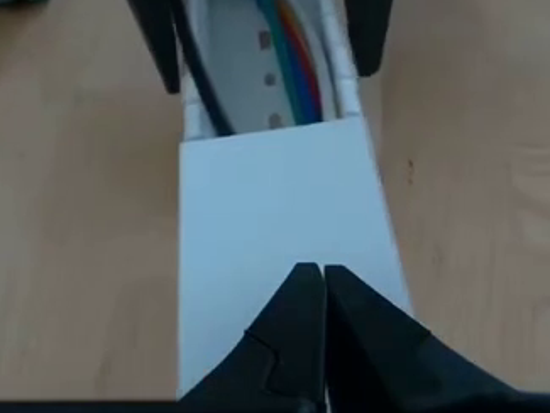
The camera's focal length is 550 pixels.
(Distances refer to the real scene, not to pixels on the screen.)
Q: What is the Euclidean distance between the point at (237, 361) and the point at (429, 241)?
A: approximately 122 millimetres
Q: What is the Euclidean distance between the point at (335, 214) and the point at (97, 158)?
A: approximately 125 millimetres
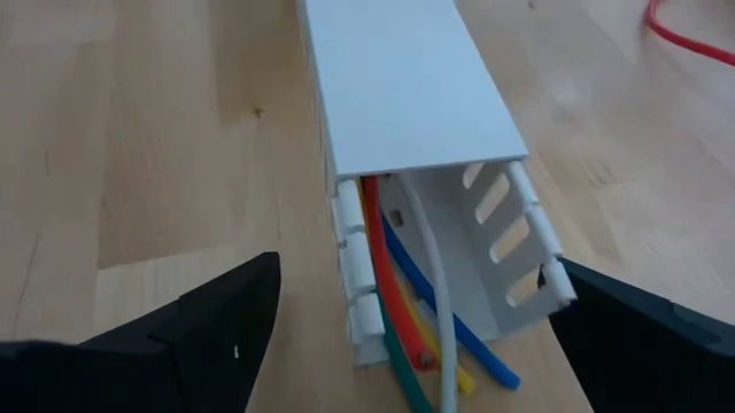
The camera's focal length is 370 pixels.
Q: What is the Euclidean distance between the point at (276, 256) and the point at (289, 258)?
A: approximately 13 millimetres
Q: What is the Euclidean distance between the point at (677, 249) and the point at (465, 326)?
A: approximately 90 millimetres
